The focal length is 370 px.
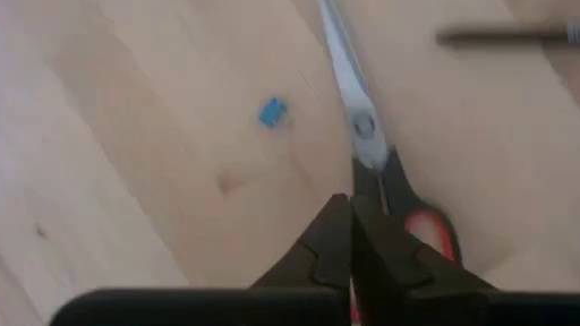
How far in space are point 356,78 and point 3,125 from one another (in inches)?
8.64

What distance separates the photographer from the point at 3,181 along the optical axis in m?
0.243

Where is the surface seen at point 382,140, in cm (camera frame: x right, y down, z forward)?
(5.1, -1.2, 20.0)

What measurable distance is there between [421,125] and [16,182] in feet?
0.817

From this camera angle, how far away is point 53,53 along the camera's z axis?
0.229 metres

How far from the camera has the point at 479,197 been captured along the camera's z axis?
0.637ft

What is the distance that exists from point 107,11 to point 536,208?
0.268 metres

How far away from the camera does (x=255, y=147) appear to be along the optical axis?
0.698 ft

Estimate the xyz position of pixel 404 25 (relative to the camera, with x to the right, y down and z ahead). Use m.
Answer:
(0.062, -0.074, 0.193)

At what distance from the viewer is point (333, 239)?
0.071m

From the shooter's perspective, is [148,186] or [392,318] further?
[148,186]

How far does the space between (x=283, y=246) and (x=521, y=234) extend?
13.0 cm

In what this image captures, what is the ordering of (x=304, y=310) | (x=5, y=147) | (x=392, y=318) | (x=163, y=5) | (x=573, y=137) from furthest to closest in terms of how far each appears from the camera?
(x=5, y=147)
(x=163, y=5)
(x=573, y=137)
(x=392, y=318)
(x=304, y=310)

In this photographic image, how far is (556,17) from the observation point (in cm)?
17.9

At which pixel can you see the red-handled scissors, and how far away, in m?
[365,147], 0.202 m

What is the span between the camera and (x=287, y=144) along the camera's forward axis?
0.209 m

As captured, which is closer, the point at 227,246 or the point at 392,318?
the point at 392,318

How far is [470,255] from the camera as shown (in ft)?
0.649
